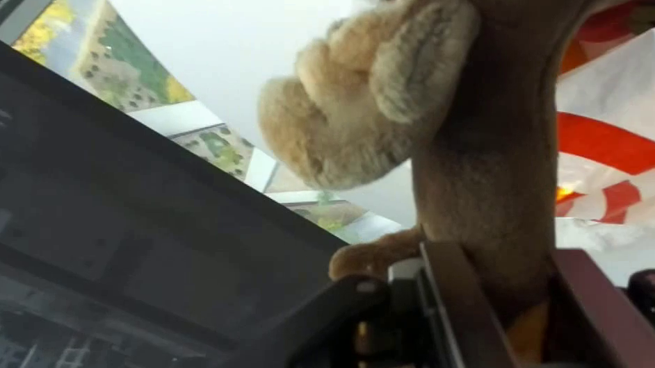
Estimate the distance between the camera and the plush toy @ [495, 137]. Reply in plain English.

Close to 115 millimeters.

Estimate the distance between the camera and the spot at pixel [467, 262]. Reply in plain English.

Close to 117 millimeters.

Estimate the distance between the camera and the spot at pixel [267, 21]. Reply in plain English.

Close to 528 millimeters.

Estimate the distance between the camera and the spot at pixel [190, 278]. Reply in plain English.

Close to 1237 millimeters.

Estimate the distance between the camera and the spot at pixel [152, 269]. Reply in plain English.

Close to 1197 millimeters.

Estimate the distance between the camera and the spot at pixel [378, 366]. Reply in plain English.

Close to 119 millimeters.

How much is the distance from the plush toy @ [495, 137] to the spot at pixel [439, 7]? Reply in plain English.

It comes to 32 millimeters.

